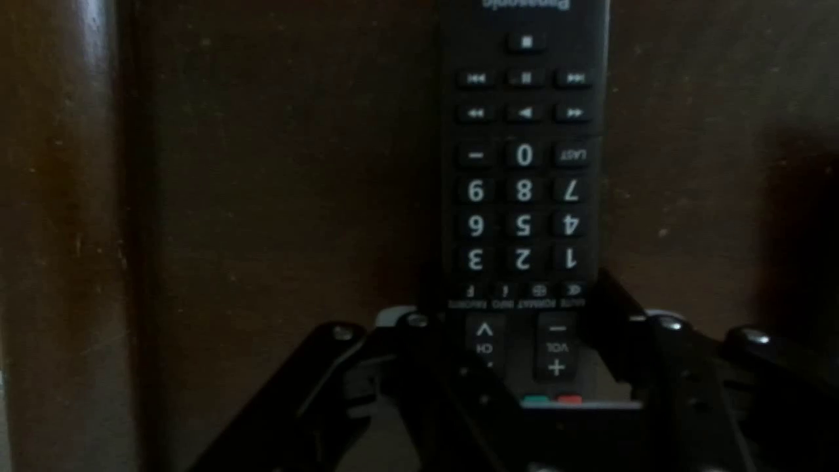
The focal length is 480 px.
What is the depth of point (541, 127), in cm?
14.2
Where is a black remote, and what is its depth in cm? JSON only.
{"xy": [522, 71], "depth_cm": 13.8}
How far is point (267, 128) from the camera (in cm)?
17.0
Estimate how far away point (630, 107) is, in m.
0.168
